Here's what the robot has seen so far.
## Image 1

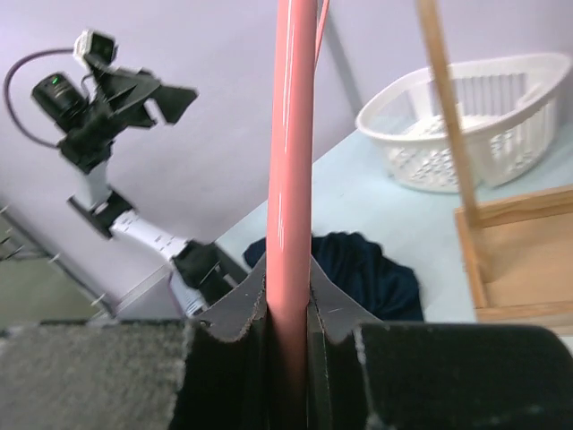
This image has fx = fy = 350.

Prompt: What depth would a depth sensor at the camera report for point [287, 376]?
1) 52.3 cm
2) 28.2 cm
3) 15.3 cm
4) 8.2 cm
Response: 4

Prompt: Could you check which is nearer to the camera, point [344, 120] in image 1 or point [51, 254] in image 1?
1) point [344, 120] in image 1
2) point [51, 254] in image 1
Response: 2

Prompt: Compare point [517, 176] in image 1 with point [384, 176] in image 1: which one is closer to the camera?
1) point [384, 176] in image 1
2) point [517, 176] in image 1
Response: 2

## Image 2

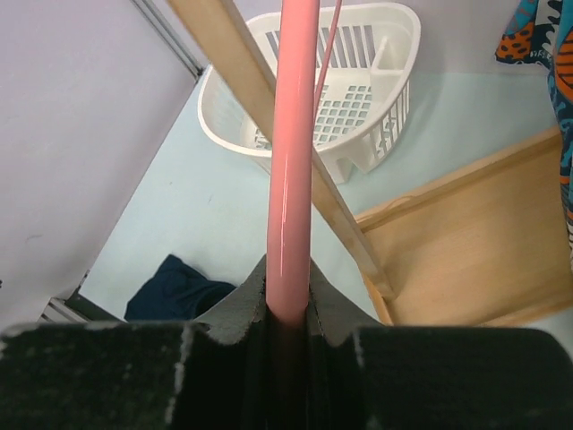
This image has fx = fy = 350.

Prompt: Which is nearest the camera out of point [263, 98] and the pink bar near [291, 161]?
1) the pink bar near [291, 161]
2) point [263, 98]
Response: 1

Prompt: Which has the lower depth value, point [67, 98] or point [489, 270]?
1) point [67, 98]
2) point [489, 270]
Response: 2

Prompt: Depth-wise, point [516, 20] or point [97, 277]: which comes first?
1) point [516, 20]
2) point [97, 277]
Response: 1

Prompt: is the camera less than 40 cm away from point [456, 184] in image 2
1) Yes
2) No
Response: 2

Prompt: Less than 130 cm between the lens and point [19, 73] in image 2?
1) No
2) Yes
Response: 2

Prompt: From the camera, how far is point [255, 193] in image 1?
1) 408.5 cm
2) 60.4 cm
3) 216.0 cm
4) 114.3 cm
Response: 4

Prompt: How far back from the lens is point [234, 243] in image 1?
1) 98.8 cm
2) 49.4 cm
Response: 1

